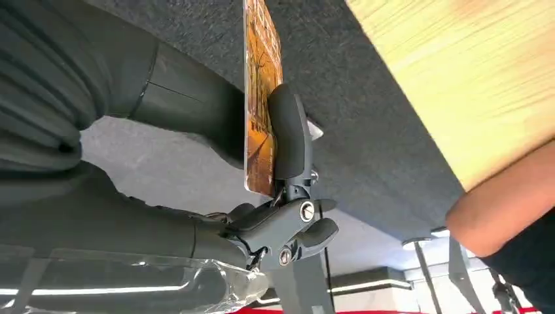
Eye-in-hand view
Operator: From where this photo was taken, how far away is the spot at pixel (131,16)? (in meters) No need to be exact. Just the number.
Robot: 1.0
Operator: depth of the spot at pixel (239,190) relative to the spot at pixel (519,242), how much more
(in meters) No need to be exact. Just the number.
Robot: 1.7
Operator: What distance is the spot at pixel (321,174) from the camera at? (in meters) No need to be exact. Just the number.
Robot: 2.0
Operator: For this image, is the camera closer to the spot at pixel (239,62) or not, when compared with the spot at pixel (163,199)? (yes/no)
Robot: yes
